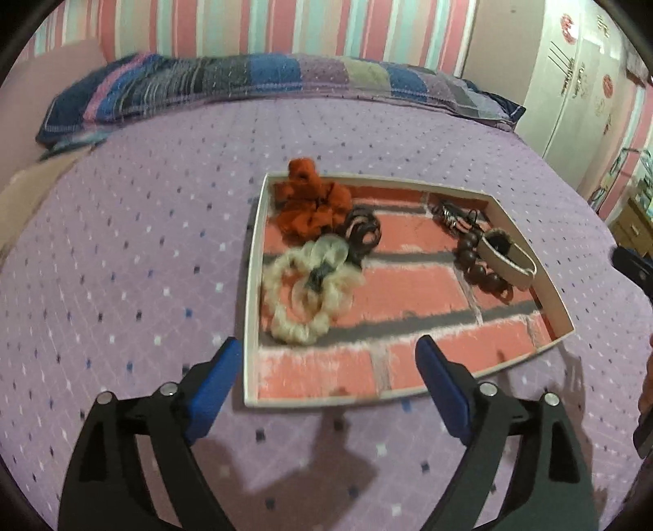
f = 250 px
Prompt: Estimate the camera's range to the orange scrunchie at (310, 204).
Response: 23.6 centimetres.

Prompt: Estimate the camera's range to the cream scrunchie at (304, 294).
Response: 20.1 centimetres.

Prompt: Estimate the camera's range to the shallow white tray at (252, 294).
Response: 17.5 centimetres.

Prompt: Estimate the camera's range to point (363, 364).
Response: 17.6 centimetres.

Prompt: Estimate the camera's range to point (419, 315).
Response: 20.7 centimetres.

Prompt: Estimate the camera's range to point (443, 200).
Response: 31.2 centimetres.

